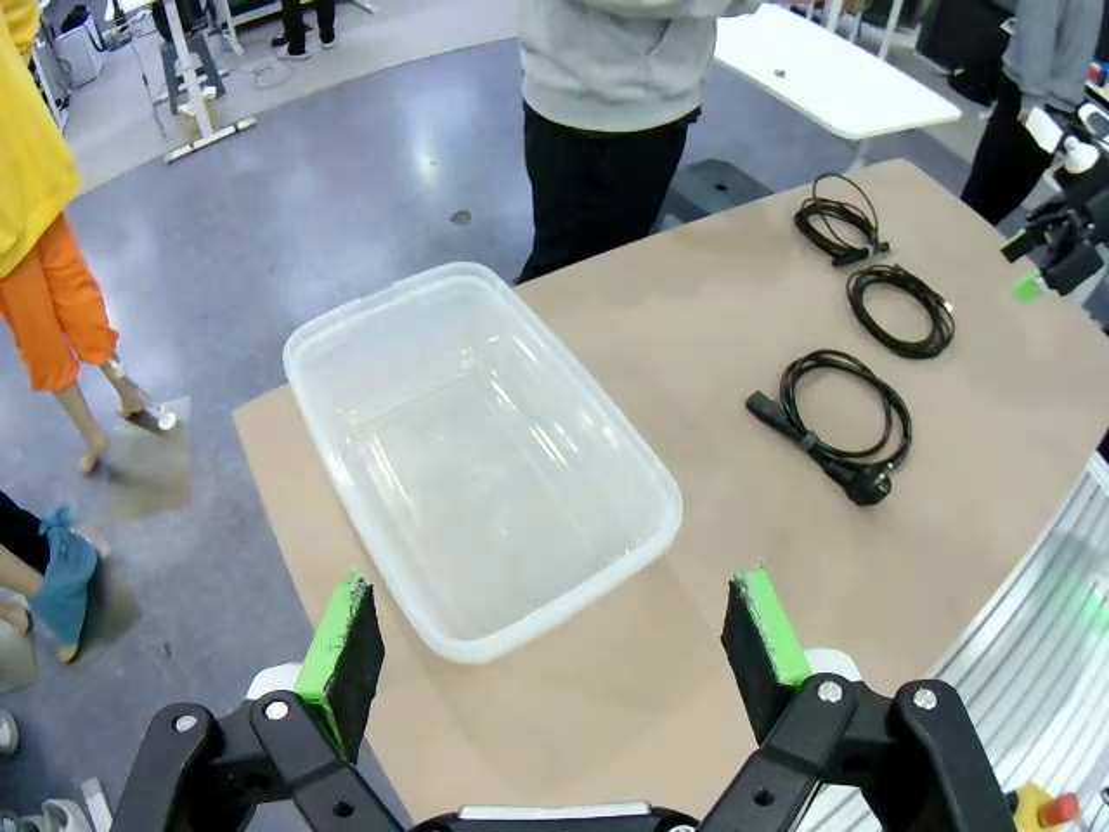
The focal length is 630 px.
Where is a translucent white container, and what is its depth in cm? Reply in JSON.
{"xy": [506, 498], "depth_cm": 56.2}
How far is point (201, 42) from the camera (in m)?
2.618
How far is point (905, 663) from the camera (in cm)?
48.1
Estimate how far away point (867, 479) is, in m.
0.548
